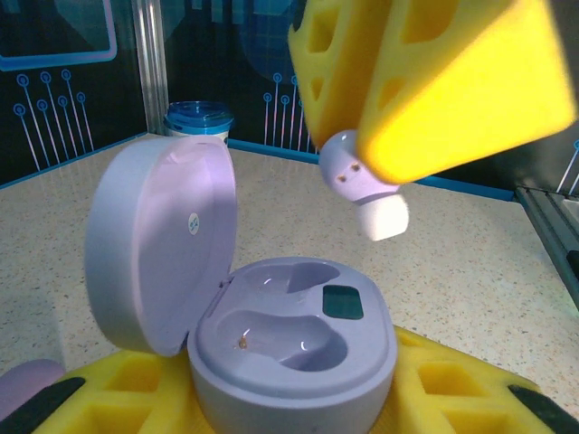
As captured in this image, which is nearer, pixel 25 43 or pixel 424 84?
pixel 424 84

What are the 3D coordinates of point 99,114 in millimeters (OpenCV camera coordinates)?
(-353, -190, 651)

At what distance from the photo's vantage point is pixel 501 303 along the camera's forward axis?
34.2 centimetres

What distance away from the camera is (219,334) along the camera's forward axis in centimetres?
6.3

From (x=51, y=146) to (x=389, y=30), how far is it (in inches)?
25.86

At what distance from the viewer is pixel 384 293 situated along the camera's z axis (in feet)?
1.133

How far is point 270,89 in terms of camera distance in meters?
0.680

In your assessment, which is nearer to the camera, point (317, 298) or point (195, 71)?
point (317, 298)

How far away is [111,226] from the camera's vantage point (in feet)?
0.156

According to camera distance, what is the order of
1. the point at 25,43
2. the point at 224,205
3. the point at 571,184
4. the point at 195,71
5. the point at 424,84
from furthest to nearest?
the point at 195,71 → the point at 571,184 → the point at 25,43 → the point at 224,205 → the point at 424,84

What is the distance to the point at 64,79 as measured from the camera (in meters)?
0.570

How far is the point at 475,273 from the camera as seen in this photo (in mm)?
382

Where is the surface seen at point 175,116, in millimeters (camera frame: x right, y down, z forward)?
(-150, -133, 465)

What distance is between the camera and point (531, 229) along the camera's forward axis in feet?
1.568

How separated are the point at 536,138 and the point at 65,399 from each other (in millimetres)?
96

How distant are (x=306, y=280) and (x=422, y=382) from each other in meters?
0.032

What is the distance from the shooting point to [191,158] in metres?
0.075

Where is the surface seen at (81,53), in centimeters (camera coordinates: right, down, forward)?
(-35.1, -27.5, 58.9)

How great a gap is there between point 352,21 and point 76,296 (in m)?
0.332

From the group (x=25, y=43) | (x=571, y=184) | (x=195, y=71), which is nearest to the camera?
(x=25, y=43)

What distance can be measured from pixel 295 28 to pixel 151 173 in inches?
2.56

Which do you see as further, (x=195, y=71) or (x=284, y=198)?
(x=195, y=71)

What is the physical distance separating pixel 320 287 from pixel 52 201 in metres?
0.496
